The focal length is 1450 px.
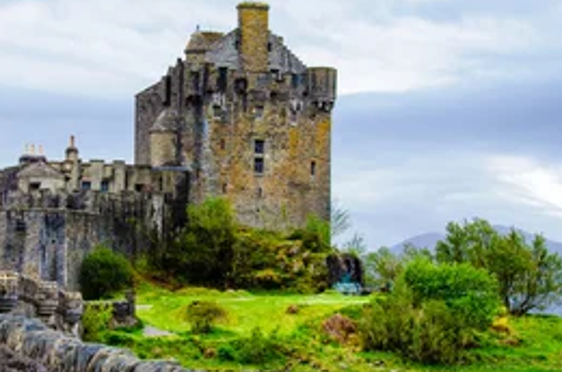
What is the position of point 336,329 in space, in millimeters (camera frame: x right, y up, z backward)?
(1963, -5141, -51983)

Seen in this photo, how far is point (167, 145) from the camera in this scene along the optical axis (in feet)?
233

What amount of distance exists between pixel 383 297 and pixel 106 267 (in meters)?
13.6

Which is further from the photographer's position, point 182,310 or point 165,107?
point 165,107

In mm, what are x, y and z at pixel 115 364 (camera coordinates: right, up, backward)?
(-1312, -1416, -11456)

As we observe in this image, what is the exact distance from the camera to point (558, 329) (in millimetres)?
57514

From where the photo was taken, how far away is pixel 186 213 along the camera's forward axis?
6825cm

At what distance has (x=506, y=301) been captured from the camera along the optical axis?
207 feet

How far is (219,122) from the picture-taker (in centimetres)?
6985

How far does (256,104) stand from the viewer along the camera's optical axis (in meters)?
70.4

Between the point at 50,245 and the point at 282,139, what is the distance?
14260mm

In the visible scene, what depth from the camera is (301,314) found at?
175 ft

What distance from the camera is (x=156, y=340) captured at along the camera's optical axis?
48186 mm

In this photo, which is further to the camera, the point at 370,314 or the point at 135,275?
the point at 135,275

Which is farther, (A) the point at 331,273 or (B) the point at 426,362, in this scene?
(A) the point at 331,273

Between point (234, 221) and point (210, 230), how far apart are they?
333cm

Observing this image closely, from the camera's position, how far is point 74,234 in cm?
6254

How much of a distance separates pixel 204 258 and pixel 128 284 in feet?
13.3

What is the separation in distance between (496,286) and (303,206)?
52.7 feet

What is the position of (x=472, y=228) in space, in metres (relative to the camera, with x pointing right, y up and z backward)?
(8.46, -1.87, -64.62)

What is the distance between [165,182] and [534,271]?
58.6 ft
